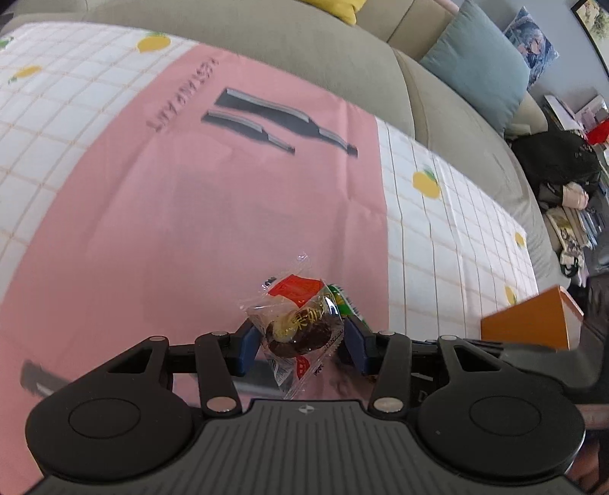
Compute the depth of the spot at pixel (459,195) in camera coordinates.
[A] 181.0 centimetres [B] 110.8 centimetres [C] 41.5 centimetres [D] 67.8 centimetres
C
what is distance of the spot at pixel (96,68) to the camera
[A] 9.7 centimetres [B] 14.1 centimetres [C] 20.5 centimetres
C
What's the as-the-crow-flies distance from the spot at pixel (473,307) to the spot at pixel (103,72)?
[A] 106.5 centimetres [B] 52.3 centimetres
B
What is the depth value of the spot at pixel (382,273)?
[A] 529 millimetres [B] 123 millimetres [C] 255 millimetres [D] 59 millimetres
C
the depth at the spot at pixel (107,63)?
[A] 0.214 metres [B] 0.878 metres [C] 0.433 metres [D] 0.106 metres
A
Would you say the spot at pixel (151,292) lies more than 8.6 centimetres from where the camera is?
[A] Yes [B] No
A
